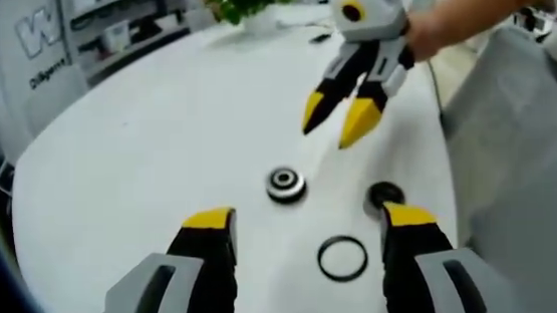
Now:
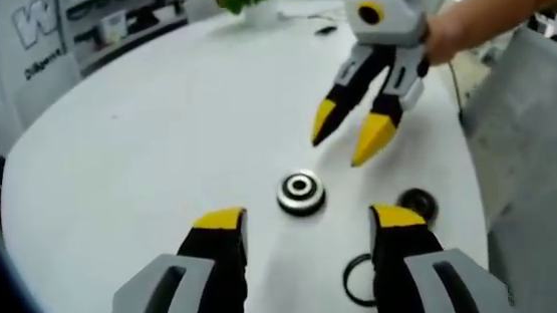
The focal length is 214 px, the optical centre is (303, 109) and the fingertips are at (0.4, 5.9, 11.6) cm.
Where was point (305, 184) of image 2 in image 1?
[289, 177]
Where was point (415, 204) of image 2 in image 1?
[384, 195]
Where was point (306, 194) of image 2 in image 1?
[290, 184]
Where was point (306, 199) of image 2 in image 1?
[290, 188]
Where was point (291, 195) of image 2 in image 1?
[277, 186]
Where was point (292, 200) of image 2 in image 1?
[278, 190]
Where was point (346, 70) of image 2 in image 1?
[334, 66]
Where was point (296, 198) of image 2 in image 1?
[282, 188]
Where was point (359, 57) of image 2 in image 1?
[347, 54]
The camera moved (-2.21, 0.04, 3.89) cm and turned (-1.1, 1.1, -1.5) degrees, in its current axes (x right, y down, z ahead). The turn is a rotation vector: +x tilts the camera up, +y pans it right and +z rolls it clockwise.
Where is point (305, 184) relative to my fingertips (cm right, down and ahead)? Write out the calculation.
Match in image 1: (289, 177)
Lens distortion: small
Without the rotation = (289, 177) rotated by (1.1, -1.1, 1.5) degrees = (283, 172)
Shift in x = 283 - 305 = -22 px
Pixels from centre = 283 - 303 = -20 px
Depth = (focal length · move right - pixels from centre · move ahead) / shift = (214 · (-2.21) - (-20) · 3.89) / (-22) = (-472.94 - (-77.8)) / (-22) = -395.14 / (-22) = 18.0 cm
Right of the camera ≈ 0.2 cm
Down from the camera ≈ 6.6 cm
From the fingertips = (right, down, depth) - fingertips = (0.2, 6.6, 18.0) - (0.4, 5.9, 11.6) = (-0.2, 0.7, 6.4) cm
Between the fingers? no
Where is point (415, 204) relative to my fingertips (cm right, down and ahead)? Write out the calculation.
Match in image 1: (384, 195)
Lens distortion: too large to triangulate
Depth by eye ≈ 15.1 cm
Right of the camera ≈ 9.5 cm
Down from the camera ≈ 8.0 cm
From the fingertips = (right, down, depth) - fingertips = (9.5, 8.0, 15.1) - (0.4, 5.9, 11.6) = (9.1, 2.1, 3.5) cm
Between the fingers? no
